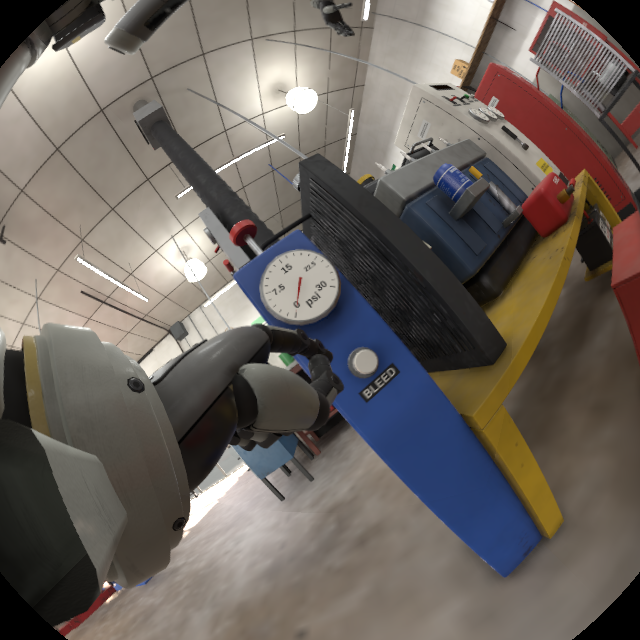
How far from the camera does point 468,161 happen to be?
0.601 meters

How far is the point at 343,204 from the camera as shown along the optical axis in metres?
0.386

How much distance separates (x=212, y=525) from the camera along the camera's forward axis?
1.766m

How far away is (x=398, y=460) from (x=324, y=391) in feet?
0.740

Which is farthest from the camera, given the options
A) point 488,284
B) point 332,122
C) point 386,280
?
point 332,122

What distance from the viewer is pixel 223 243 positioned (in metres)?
0.826

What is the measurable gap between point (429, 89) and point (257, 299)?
1.213 m

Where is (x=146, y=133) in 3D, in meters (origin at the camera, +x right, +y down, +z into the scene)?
(-1.348, -1.449, 1.169)

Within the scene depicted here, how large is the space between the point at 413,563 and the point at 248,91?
4175 mm

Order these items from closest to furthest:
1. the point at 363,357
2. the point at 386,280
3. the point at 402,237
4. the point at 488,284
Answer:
the point at 363,357 < the point at 402,237 < the point at 386,280 < the point at 488,284

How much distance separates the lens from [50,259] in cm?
174.4

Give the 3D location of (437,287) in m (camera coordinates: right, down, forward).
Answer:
(0.177, -0.049, 0.338)

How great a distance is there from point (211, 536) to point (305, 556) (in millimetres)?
1531

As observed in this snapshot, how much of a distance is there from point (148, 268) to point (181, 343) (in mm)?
2494

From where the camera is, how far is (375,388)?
11.10 inches

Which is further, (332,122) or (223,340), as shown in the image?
(332,122)

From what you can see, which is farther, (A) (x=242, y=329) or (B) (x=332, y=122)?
(B) (x=332, y=122)

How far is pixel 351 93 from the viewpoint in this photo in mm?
3005

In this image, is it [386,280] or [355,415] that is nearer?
[355,415]

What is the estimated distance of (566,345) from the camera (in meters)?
0.628

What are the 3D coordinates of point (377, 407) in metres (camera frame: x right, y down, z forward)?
(0.069, 0.105, 0.277)

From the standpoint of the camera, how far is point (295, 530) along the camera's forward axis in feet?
3.213

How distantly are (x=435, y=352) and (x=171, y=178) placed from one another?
3.652 metres
